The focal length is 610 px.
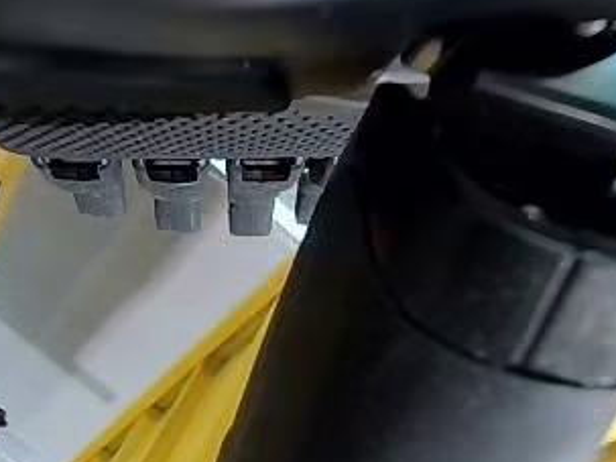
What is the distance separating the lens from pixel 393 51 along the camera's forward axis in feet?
0.20

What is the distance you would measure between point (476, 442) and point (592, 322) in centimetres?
1.6

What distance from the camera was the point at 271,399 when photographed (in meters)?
0.07

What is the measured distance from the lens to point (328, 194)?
71mm

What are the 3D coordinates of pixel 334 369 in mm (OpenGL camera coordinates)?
(3, -15, -66)

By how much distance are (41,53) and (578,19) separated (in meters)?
0.05

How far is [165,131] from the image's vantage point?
0.315 ft

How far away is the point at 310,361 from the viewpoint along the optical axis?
0.07m

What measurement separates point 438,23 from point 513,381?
1.33 inches

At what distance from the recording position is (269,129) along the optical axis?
91 mm

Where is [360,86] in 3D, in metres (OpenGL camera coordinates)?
(0.005, 0.015, -0.068)

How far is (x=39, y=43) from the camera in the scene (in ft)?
0.19

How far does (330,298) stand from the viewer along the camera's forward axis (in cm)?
6.6

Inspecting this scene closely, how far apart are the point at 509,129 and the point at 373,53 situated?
0.01 m

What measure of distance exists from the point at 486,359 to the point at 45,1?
5.1 centimetres

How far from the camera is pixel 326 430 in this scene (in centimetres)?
6.7

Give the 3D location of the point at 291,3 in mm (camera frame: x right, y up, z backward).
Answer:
(-1, 18, -52)
